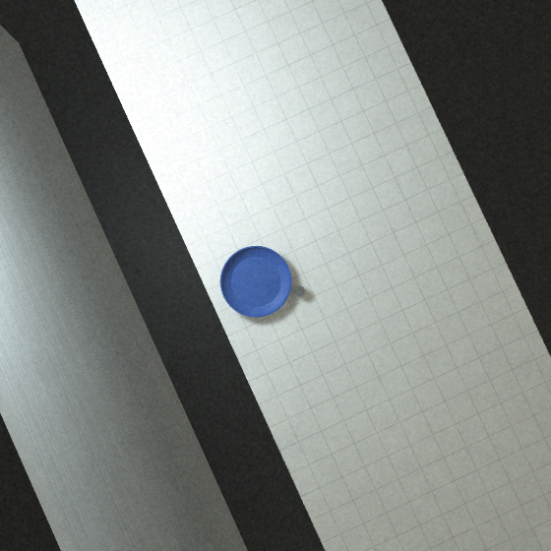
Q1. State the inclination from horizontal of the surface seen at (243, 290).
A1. Roughly 0°.

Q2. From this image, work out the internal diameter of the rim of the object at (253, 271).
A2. Roughly 14.0 centimetres.

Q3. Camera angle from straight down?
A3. Roughly 2°.

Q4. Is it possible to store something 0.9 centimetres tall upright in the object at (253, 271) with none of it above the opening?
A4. Yep.

